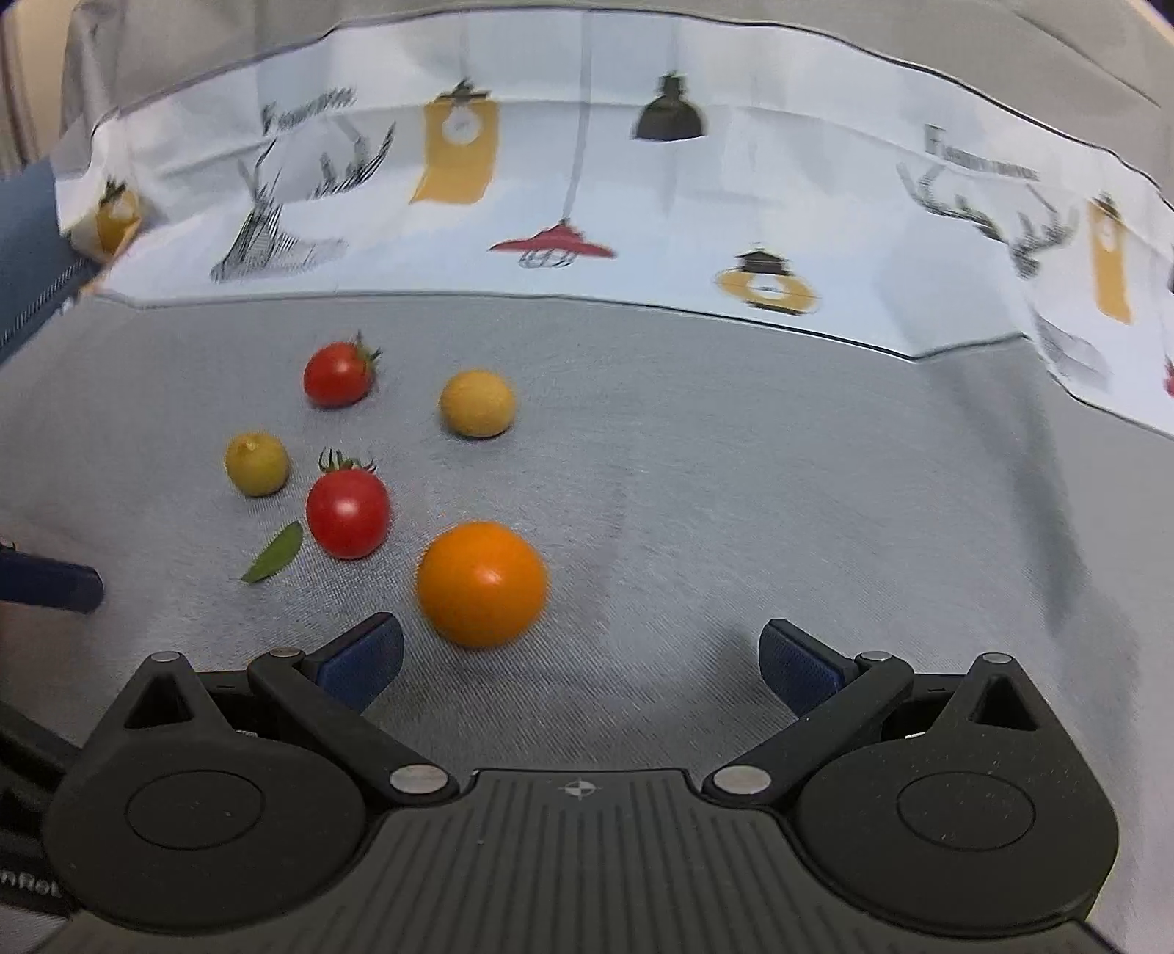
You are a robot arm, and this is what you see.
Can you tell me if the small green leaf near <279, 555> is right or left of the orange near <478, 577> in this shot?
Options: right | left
left
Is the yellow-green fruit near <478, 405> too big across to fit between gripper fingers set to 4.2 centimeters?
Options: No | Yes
No
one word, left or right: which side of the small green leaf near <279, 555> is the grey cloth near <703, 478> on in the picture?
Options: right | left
right
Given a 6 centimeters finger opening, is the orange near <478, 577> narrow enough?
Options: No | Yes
Yes
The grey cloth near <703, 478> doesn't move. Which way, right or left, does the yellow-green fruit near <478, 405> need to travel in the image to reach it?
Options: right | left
right
